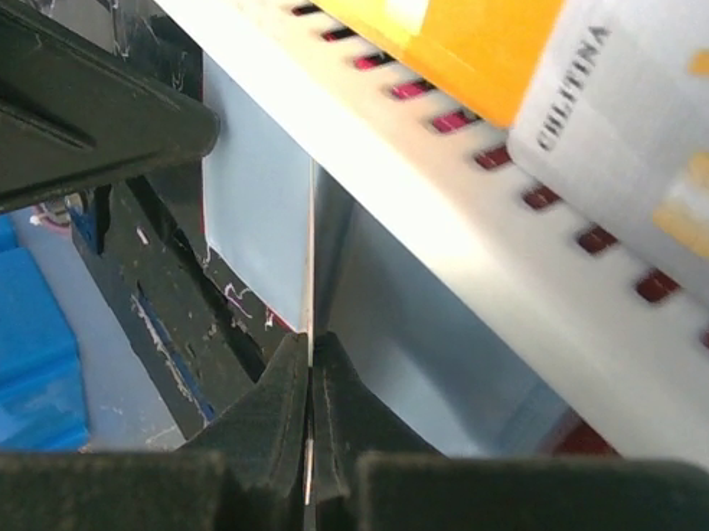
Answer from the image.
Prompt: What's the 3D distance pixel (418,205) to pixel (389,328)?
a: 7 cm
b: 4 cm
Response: a

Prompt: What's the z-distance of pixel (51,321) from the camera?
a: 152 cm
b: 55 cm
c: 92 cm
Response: b

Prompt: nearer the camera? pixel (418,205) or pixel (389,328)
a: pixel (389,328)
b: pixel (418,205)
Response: b

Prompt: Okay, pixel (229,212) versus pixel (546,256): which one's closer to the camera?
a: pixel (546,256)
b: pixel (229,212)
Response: a

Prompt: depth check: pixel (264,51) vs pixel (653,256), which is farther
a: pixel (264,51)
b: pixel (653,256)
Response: a

